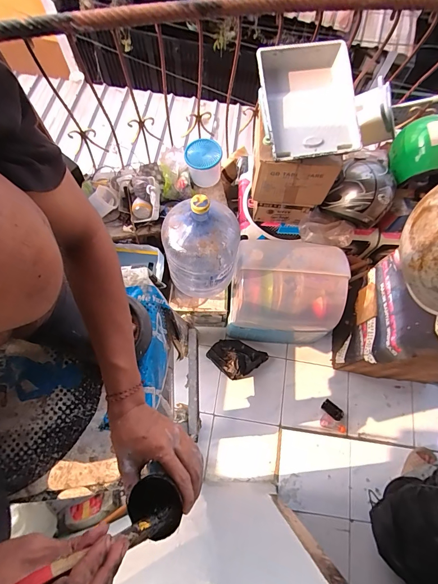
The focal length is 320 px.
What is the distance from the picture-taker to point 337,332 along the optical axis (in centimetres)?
144.7

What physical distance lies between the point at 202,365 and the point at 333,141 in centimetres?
106.1

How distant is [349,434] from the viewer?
141.3 centimetres

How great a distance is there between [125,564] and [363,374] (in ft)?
3.969

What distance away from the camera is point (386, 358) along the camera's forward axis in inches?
41.88

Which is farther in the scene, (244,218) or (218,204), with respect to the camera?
(244,218)

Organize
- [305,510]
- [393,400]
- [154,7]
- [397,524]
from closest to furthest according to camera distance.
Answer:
[154,7] → [397,524] → [305,510] → [393,400]

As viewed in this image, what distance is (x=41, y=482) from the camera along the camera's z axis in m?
0.468

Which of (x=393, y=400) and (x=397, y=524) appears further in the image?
(x=393, y=400)

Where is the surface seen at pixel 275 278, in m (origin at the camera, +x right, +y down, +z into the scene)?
(0.209, -0.051, 1.186)

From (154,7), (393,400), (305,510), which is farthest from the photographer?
(393,400)

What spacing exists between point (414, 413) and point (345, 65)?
1.425 m

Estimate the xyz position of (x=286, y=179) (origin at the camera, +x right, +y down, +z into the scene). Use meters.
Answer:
(0.233, -0.386, 1.113)

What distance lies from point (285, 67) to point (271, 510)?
55.87 inches

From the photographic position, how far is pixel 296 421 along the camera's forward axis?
1.438 metres

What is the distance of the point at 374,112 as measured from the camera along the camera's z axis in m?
1.214

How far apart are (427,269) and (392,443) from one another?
1.069 metres

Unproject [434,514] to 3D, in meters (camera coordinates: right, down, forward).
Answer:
(0.655, 0.677, 0.982)

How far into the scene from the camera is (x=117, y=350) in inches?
15.70

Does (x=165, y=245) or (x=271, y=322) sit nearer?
(x=165, y=245)

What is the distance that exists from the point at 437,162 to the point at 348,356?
759 millimetres

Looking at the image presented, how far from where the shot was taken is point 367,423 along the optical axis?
4.718 feet

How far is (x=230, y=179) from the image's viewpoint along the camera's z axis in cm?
163.6
